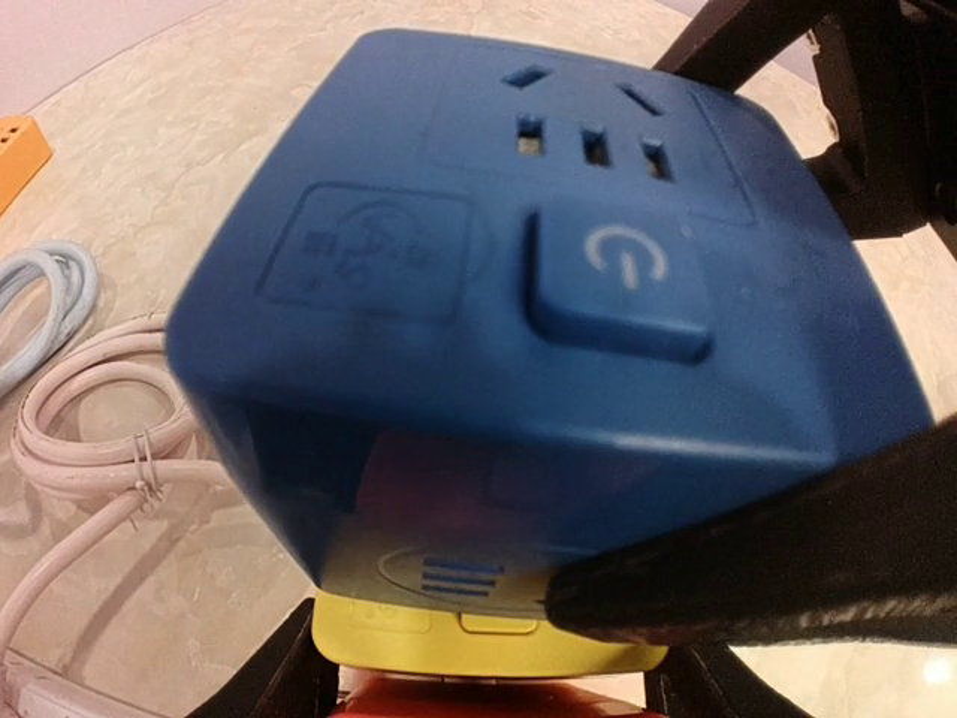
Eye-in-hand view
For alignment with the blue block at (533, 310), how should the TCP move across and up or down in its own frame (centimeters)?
right by 0.2 cm / up by 7.5 cm
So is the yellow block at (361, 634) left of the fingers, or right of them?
left
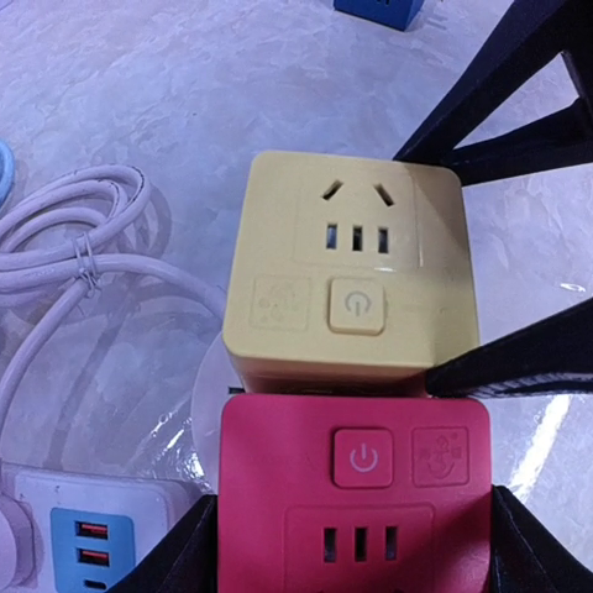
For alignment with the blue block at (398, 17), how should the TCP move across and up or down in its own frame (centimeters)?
right by 3.9 cm / up by 15.0 cm
